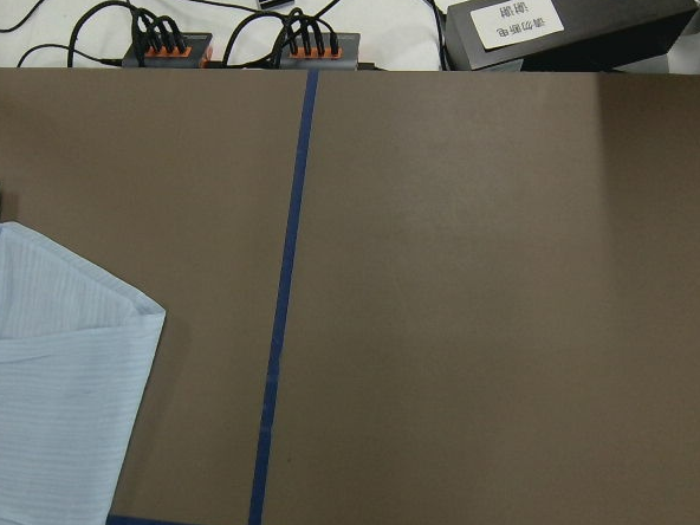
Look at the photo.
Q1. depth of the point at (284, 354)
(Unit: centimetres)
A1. 44.0 centimetres or so.

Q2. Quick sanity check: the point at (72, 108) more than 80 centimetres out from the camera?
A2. Nope.

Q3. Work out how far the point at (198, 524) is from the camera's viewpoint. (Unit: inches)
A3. I'd say 16.0 inches.

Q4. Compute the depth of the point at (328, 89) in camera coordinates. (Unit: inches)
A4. Roughly 19.9 inches from the viewpoint.

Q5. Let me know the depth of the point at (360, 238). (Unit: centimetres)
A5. Its depth is about 46.2 centimetres.

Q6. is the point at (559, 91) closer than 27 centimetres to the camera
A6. Nope.

